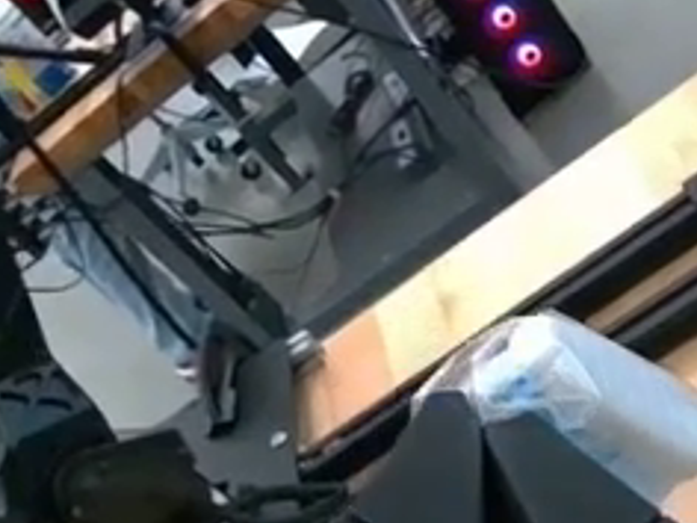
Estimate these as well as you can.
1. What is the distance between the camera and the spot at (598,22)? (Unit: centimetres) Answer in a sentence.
The depth is 254.4 centimeters.
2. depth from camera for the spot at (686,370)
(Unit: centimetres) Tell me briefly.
Depth: 43.4 centimeters.
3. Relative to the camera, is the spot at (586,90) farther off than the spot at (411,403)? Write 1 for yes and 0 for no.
1
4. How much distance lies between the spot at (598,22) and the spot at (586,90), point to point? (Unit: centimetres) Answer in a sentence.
I'd say 30.2 centimeters.
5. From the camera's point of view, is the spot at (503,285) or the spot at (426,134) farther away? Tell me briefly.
Looks like the spot at (426,134).
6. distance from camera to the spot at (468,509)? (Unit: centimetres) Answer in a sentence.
It's roughly 7.5 centimeters from the lens.
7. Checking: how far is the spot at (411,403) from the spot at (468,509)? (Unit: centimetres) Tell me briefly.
45.1 centimeters
